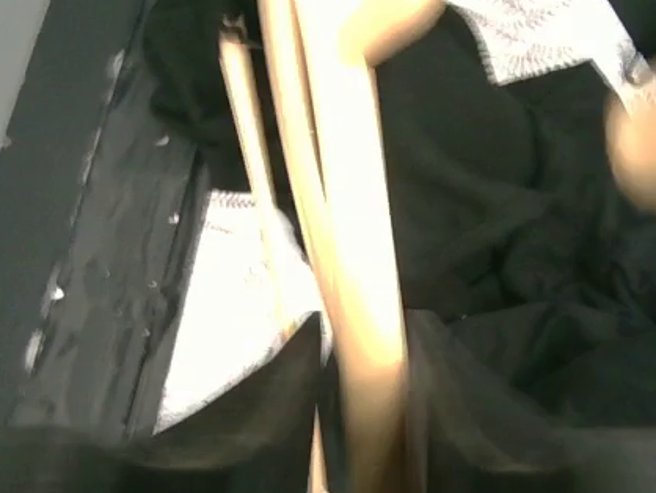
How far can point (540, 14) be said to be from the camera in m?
0.415

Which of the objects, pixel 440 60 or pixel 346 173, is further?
pixel 440 60

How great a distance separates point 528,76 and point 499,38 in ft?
0.107

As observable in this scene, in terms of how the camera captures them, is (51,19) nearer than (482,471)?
No

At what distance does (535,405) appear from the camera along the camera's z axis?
28.9 centimetres

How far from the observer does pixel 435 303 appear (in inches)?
13.73

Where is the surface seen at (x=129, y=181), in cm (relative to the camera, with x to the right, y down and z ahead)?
(-12.4, -4.1, 39.4)

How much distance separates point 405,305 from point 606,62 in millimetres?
223

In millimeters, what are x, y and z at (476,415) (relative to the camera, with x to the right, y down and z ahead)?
(20, 23, 83)

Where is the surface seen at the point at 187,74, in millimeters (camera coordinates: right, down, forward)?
(-81, -100, 363)

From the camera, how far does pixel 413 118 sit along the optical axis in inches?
12.95

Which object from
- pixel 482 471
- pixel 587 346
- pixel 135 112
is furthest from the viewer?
pixel 135 112

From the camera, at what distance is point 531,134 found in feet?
1.277

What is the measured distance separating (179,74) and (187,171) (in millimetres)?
62

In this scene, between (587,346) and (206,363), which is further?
(206,363)

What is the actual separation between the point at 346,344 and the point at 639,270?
11.09 inches

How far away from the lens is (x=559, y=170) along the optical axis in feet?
1.257

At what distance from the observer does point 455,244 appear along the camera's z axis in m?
0.371

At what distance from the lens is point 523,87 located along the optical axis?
403mm

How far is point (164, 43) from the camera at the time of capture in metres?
0.373

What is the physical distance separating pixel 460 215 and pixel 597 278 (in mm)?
89

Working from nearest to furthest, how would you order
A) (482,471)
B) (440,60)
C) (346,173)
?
(482,471) < (346,173) < (440,60)
